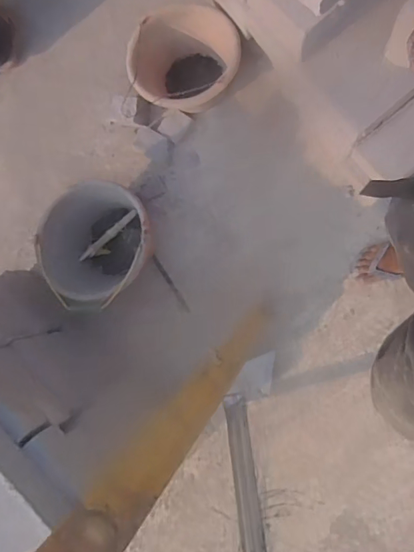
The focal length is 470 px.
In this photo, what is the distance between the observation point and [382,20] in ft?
3.167

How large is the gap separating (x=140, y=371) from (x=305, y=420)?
439 mm

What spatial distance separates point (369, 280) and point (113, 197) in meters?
0.717

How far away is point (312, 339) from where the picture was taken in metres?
1.275

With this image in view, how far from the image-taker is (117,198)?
124.8 cm

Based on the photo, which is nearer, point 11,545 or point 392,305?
point 11,545

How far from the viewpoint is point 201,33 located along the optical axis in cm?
122.3

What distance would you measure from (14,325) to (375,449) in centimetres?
91.8

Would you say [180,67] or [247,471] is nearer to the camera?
[247,471]

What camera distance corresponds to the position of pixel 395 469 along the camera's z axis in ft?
4.066

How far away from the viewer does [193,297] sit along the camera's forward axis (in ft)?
4.337

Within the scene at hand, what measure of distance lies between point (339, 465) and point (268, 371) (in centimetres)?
29.4

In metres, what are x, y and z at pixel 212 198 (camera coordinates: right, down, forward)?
(0.023, -0.233, 1.350)

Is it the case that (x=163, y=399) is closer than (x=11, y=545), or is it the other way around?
(x=11, y=545)

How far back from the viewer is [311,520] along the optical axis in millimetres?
1267

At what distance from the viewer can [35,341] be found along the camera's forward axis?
1.150 m

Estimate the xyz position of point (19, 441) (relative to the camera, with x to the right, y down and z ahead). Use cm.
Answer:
(-30.4, 26.5, 91.3)

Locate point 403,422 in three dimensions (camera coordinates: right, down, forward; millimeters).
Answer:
(299, 213, 715)

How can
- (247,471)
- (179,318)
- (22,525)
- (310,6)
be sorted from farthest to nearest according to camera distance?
(179,318) > (247,471) > (22,525) > (310,6)

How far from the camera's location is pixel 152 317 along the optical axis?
1305 millimetres

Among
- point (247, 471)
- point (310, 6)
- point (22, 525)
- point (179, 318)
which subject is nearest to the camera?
point (310, 6)

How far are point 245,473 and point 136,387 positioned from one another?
0.314 metres

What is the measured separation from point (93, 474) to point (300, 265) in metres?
0.692
